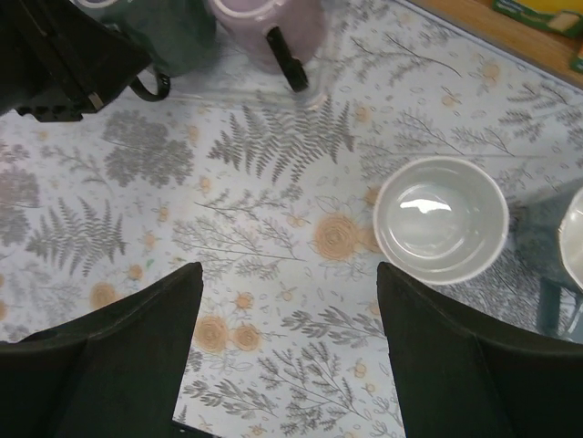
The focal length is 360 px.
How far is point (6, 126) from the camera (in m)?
0.471
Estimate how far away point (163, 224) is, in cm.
40.4
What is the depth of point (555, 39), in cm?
28.7
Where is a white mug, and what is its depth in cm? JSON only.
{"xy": [442, 219], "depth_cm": 32.3}
